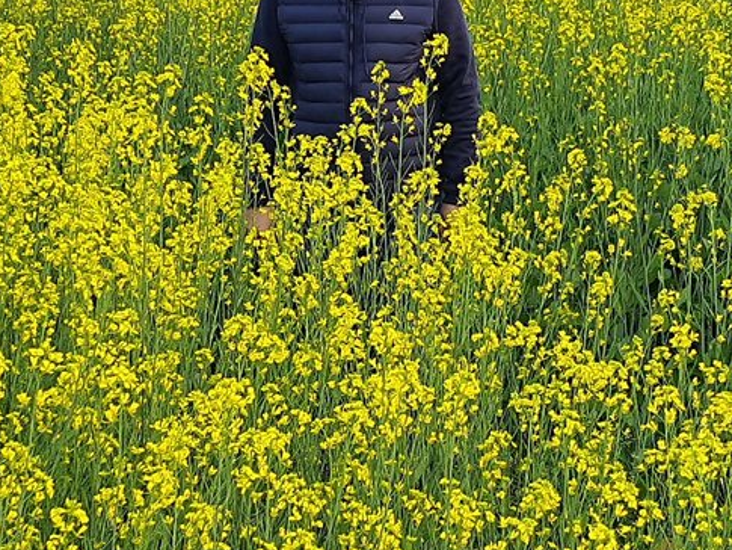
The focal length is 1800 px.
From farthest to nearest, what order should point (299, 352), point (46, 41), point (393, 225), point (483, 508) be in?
point (46, 41), point (393, 225), point (299, 352), point (483, 508)

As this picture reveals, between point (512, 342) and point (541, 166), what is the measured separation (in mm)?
2828

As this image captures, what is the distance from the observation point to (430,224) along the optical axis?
18.8 ft

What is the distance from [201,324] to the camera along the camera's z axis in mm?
5751

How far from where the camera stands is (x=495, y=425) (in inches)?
218

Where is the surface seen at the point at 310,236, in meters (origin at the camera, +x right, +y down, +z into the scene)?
(-0.17, -0.12, 5.67)

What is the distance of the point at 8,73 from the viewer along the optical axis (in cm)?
763

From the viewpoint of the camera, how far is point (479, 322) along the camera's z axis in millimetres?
5867

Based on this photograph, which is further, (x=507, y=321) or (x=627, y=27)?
(x=627, y=27)

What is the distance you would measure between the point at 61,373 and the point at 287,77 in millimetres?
2421

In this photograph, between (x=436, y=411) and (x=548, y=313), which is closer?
(x=436, y=411)

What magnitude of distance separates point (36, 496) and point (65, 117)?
4536 millimetres

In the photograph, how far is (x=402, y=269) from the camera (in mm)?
5332

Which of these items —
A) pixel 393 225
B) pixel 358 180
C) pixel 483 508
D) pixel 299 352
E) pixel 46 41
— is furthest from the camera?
pixel 46 41

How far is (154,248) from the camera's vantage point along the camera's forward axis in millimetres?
5351

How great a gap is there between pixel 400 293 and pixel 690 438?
1349mm

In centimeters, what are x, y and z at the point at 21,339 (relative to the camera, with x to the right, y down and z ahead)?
(-96, 18, 509)

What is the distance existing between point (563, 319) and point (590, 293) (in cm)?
55

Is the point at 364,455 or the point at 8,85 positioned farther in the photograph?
the point at 8,85

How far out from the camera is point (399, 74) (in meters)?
6.38

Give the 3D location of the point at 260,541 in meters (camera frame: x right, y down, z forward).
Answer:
(-0.22, 0.56, 3.77)

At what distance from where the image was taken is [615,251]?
601 centimetres

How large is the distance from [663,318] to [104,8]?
605cm
